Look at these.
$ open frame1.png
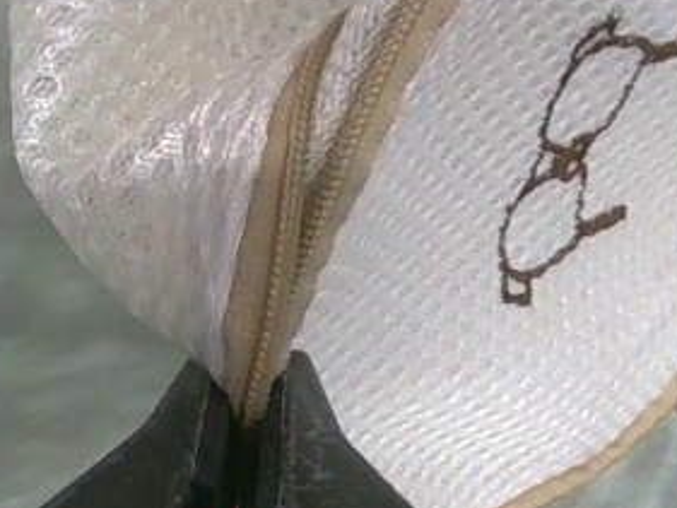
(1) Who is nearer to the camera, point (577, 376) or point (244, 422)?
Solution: Point (244, 422), I think.
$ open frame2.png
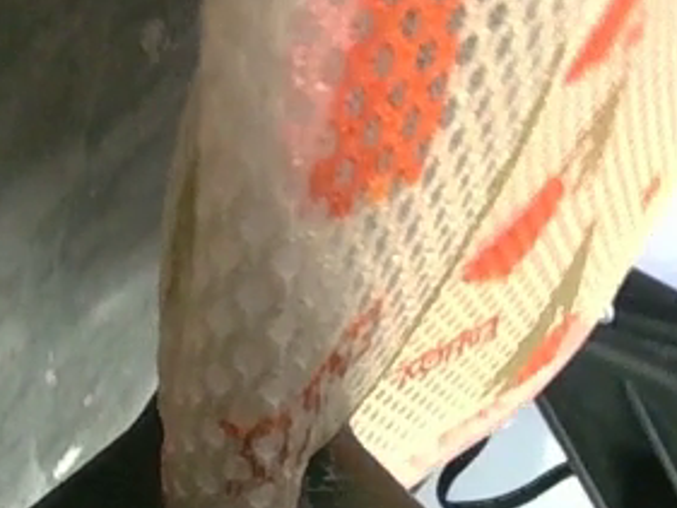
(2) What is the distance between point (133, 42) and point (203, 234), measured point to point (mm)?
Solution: I'd say 99 mm.
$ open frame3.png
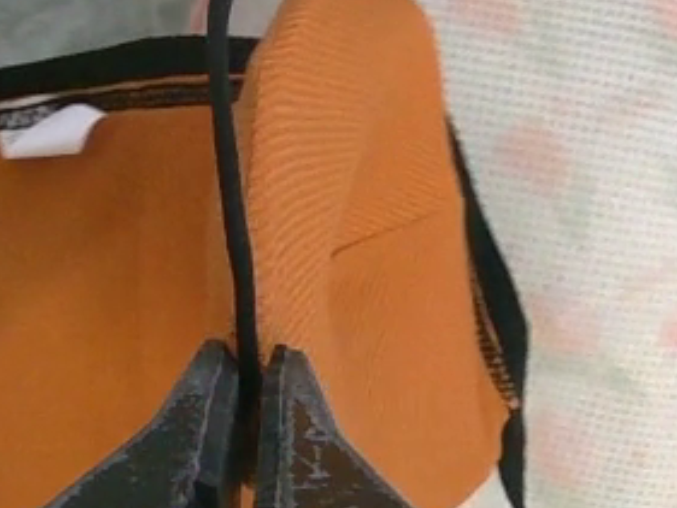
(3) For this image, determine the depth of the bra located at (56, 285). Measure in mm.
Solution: Roughly 213 mm.
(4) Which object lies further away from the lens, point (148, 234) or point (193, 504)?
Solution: Point (148, 234) sits farther back.
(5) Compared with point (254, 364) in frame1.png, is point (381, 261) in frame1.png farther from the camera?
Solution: yes
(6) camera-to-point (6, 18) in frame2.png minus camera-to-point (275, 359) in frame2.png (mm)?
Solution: Around 60 mm, I think.
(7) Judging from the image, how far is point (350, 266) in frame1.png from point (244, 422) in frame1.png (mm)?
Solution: It's about 44 mm.
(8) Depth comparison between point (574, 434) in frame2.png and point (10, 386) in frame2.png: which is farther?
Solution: Point (574, 434) in frame2.png is deeper.
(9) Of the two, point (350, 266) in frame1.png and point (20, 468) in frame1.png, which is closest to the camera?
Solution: The closer one is point (350, 266) in frame1.png.
